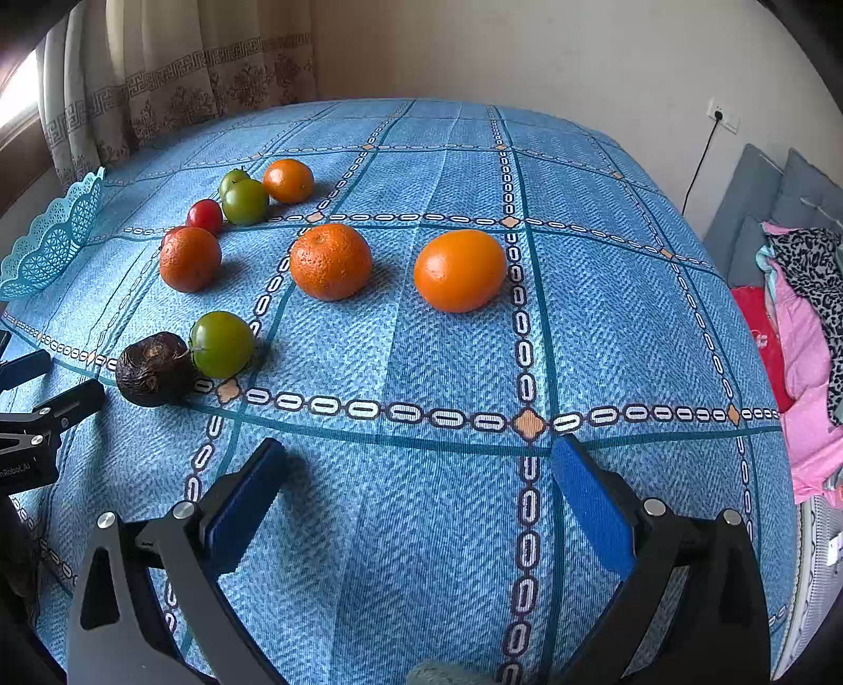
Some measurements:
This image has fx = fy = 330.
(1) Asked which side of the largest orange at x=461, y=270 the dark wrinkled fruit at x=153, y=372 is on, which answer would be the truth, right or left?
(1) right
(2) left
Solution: 2
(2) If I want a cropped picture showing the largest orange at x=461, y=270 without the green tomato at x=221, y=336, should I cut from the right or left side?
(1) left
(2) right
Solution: 1
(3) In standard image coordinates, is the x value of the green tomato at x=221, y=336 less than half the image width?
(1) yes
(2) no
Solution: 1
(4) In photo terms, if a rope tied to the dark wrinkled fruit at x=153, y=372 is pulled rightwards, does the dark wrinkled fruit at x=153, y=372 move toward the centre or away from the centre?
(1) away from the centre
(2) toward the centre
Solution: 2
